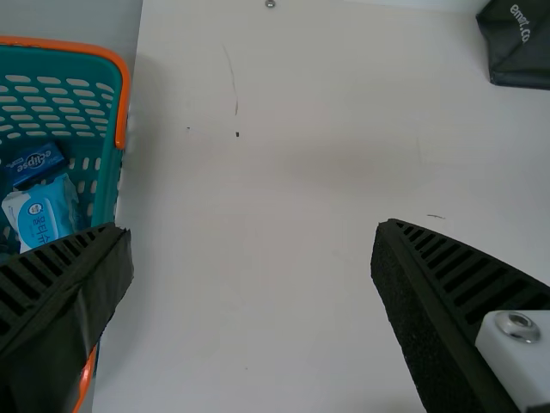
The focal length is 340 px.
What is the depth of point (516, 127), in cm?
45.5
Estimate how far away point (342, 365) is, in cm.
34.0
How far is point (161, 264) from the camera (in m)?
0.35
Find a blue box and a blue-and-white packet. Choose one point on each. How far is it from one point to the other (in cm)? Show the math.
Blue box: pixel (36, 164), depth ≈ 47.9 cm
Blue-and-white packet: pixel (48, 216), depth ≈ 42.6 cm
Gap in the image plane ≈ 9.0 cm
Depth gap = 47.9 - 42.6 = 5.3 cm
Total distance = sqrt(gap in the image plane^2 + depth gap^2) = sqrt(9.0^2 + 5.3^2) = 10.4 cm
